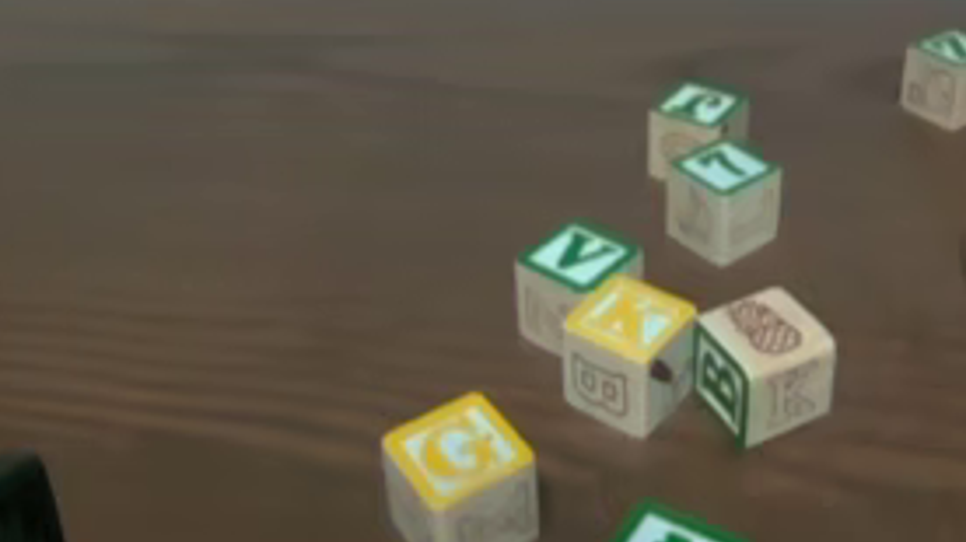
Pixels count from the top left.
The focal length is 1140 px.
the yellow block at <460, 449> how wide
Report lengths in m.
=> I'd estimate 0.029 meters.
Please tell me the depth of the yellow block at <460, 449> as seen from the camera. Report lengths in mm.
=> Its depth is about 289 millimeters.
